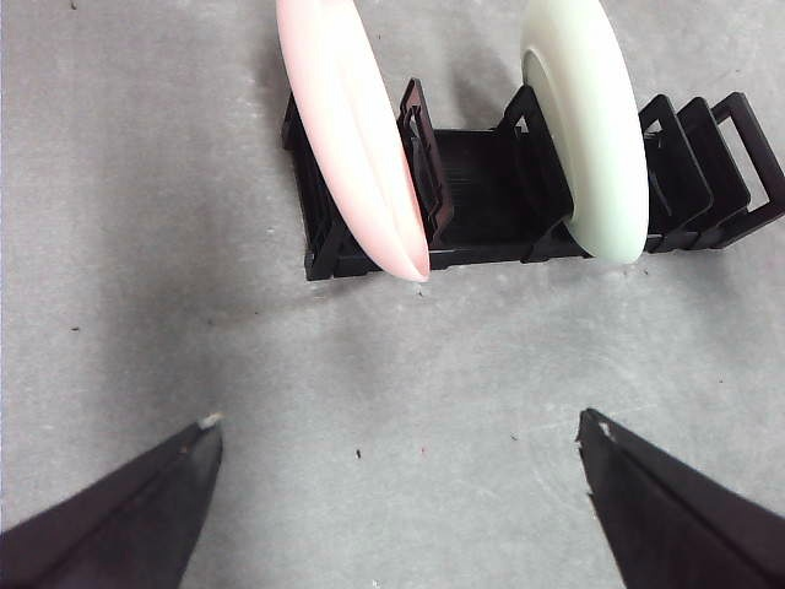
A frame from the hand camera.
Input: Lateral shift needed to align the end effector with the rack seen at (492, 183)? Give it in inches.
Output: Right by 2.9in
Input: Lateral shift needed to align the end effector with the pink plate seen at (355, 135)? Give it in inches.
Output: Left by 0.9in
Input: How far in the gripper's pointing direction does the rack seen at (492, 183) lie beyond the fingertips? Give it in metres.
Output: 0.352m
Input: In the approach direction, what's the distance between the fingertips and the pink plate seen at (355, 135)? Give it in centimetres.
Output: 15.2cm
